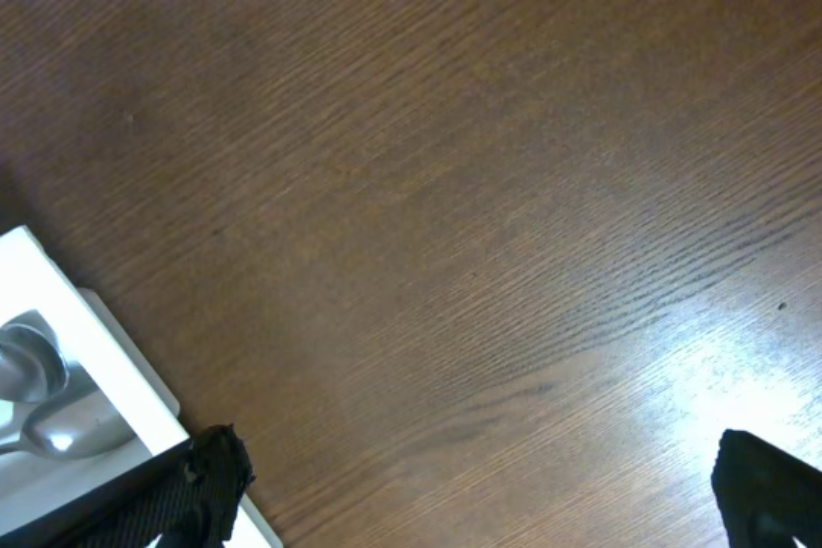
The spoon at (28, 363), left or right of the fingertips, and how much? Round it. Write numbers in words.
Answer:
Left twenty-two centimetres.
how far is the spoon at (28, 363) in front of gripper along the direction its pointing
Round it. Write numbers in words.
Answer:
Twelve centimetres.
